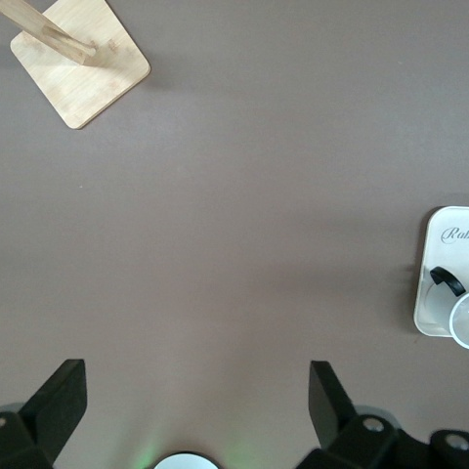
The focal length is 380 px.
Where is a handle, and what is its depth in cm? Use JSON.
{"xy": [440, 276], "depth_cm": 58.5}
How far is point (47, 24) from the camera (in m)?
0.445
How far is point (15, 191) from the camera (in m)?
0.628
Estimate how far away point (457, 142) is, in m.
0.586
